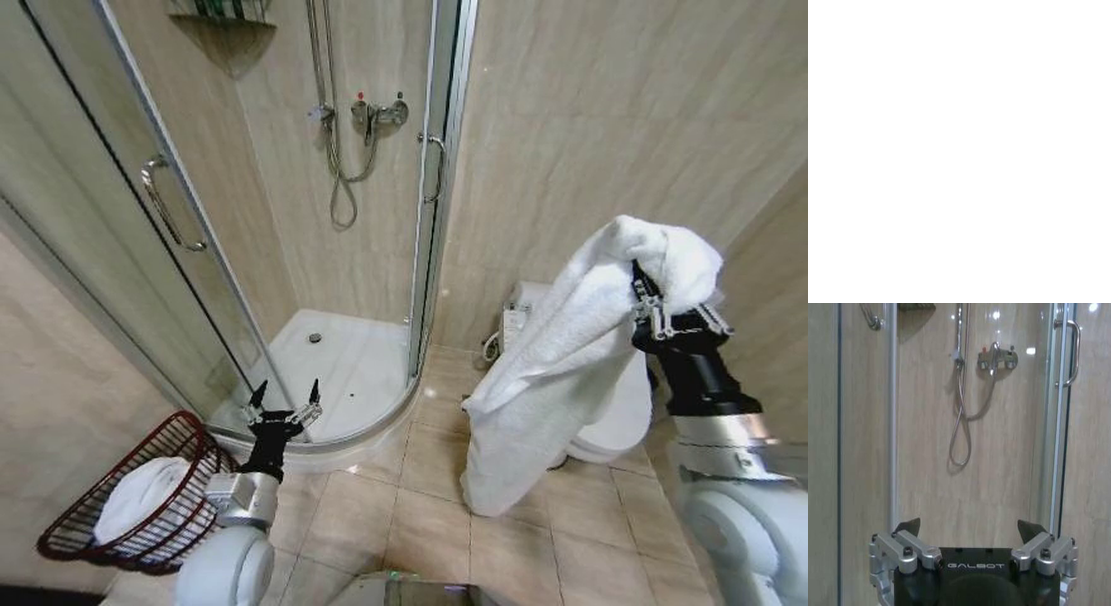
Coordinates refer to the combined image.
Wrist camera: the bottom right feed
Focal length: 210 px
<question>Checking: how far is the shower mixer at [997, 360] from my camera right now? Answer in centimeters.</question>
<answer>about 106.3 centimeters</answer>
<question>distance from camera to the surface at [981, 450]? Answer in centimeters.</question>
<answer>about 114.7 centimeters</answer>
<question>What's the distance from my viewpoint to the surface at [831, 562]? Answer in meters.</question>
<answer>about 0.805 meters</answer>
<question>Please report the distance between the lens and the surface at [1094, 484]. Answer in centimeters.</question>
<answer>about 103.0 centimeters</answer>
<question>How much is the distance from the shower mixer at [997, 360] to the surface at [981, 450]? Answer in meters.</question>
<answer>about 0.364 meters</answer>
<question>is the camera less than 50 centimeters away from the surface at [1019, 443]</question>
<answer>no</answer>
